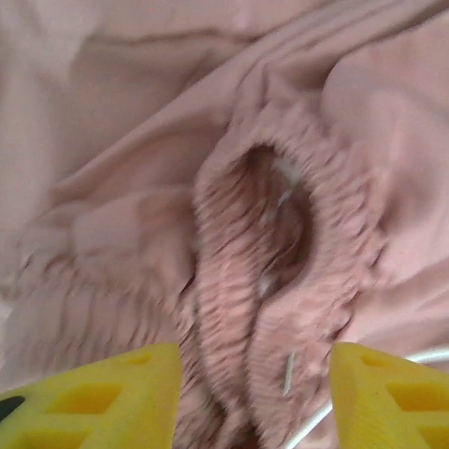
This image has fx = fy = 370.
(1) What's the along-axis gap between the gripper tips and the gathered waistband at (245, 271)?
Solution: 2 inches.
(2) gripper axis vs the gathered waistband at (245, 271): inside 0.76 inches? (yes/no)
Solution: Yes.
